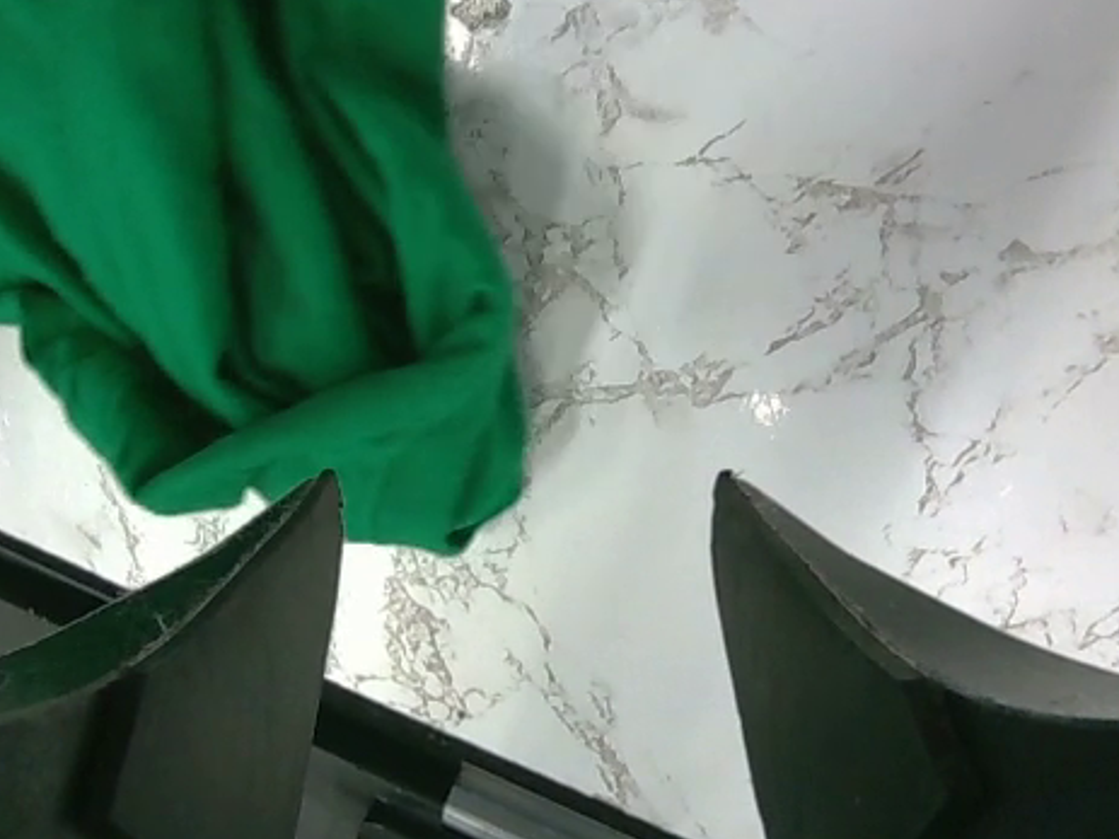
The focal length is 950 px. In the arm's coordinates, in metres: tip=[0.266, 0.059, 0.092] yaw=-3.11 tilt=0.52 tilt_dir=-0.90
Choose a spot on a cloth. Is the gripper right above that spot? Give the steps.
Cloth: at (109, 42)
Spot straight below the gripper: (643, 308)
Offset right in the picture ≈ -0.106 m
Offset up in the picture ≈ 0.060 m
Picture right, in the arm's axes = (cos(yaw), sin(yaw)) = (cos(-3.11), sin(-3.11)) = (-1.000, -0.032)
Picture up, in the arm's axes = (-sin(yaw), cos(yaw)) = (0.032, -1.000)
Move = offset right · picture right + offset up · picture up = -0.106 · (-1.000, -0.032) + 0.060 · (0.032, -1.000) = (0.108, -0.057) m
Target = tip + move = (0.266, 0.059) + (0.108, -0.057) = (0.374, 0.002) m
Distance to move = √(0.108² + (-0.057)²) = 0.122 m
Lined up (within 0.02 m)? 0.122 ≥ 0.02, so no
